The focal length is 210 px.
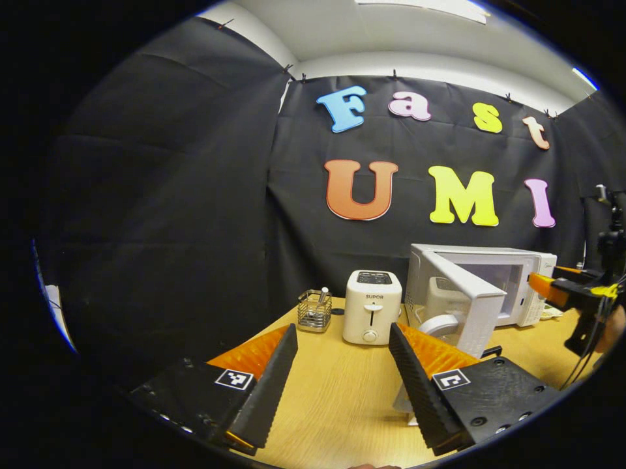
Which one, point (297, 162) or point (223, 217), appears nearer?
point (223, 217)

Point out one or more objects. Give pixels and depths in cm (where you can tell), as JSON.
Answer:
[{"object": "wire basket", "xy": [313, 311]}, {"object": "bench", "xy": [332, 391], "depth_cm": 24.4}, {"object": "white toaster", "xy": [371, 315], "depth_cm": 39.1}, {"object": "microwave oven", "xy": [508, 287]}]

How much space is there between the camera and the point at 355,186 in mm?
848

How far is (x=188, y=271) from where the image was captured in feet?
1.97

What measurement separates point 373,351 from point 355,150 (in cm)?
87.7

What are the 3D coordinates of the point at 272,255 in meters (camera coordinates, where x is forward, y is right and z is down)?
(0.893, -0.176, 0.100)

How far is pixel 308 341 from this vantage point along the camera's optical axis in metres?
0.43

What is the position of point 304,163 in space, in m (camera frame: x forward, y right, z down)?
(0.880, -0.048, -0.359)

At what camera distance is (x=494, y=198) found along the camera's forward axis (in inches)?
26.05

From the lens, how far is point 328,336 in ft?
1.49

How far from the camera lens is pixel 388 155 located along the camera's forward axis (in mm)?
827

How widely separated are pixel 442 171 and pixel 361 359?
0.88 metres

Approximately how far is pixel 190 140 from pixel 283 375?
0.77 metres

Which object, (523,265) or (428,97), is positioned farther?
(428,97)

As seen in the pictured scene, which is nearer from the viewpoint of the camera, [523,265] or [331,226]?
[523,265]

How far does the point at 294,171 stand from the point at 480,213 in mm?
855

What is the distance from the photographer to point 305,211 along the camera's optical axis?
0.87 meters

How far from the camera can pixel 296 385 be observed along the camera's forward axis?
25.9 centimetres
